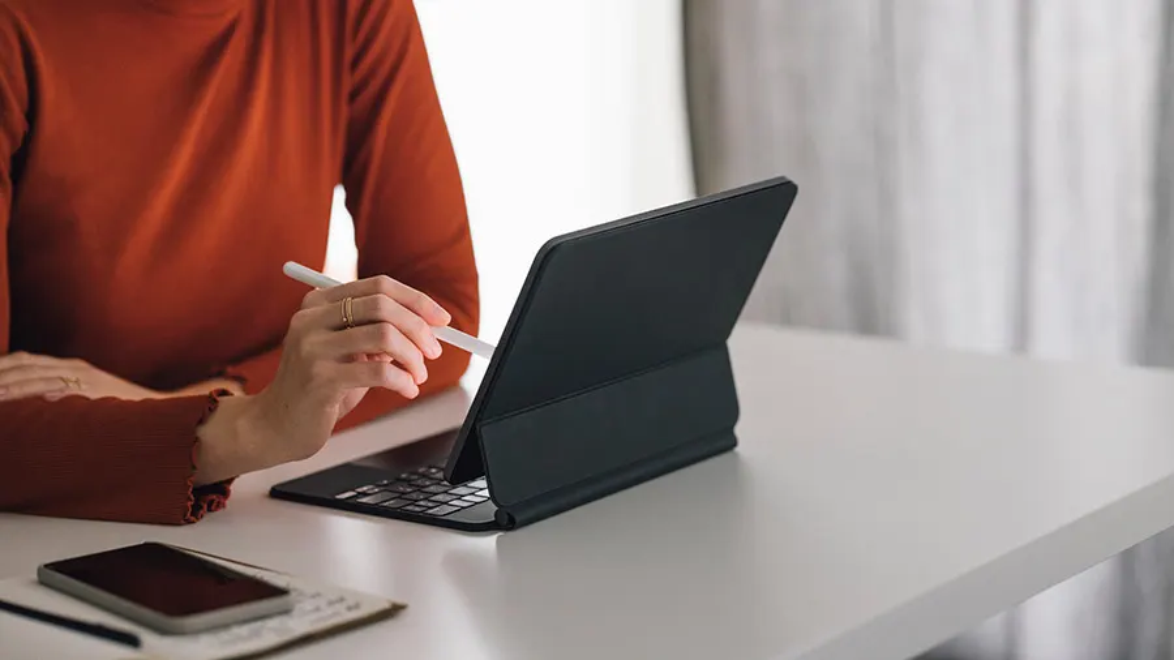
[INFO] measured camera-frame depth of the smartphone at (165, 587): 128.1 centimeters.
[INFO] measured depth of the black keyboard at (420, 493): 150.5 centimeters.
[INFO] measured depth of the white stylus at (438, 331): 145.5 centimeters.
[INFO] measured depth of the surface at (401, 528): 144.3 centimeters.
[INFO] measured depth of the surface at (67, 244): 179.7 centimeters.
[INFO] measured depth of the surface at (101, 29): 178.3 centimeters.
